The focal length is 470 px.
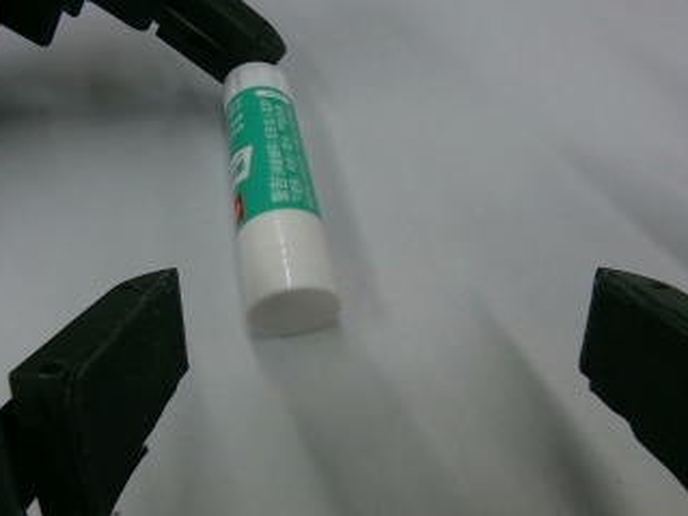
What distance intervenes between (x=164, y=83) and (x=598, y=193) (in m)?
0.181

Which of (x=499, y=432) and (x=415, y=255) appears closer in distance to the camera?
(x=499, y=432)

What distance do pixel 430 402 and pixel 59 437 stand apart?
87 millimetres

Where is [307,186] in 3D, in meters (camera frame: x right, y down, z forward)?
(-0.011, -0.021, 0.139)

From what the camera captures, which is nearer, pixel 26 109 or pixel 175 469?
pixel 175 469

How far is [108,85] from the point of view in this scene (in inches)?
8.31

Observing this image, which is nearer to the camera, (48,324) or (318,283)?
(318,283)

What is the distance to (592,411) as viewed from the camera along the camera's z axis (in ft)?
0.381

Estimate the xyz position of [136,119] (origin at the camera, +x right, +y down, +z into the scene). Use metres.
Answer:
(-0.087, -0.058, 0.195)

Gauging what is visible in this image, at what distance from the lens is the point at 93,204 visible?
0.560ft

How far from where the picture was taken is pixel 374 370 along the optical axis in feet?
0.417

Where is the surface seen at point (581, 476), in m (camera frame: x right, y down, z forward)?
(0.055, 0.051, 0.108)

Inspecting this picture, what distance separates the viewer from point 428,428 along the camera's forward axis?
0.385 feet

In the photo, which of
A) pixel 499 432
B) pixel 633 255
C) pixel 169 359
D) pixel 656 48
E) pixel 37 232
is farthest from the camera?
pixel 656 48

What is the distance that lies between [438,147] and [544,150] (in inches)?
1.45

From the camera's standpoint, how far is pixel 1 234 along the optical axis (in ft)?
0.544

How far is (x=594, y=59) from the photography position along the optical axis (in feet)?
0.626

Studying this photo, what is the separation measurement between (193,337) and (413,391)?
6.5 cm

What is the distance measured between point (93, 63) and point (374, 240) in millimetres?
172

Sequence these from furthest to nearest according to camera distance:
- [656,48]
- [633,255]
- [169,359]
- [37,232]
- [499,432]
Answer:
[656,48] → [37,232] → [633,255] → [499,432] → [169,359]

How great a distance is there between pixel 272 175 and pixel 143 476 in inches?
3.39

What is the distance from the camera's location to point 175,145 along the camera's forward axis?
184 millimetres

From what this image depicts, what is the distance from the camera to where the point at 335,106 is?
0.188 m
